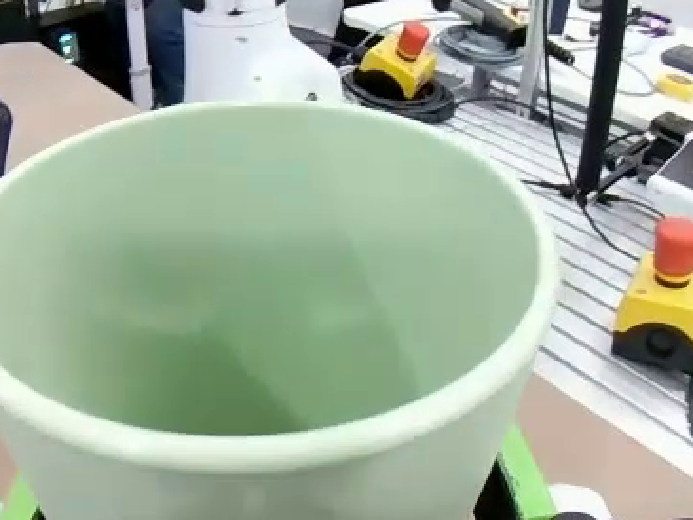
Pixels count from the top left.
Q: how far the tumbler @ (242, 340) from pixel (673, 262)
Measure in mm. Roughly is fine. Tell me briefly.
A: From the tumbler @ (242, 340) to pixel (673, 262) it is 420mm.
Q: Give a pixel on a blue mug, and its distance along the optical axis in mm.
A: I can't answer that: there isn't a blue mug in the photo.
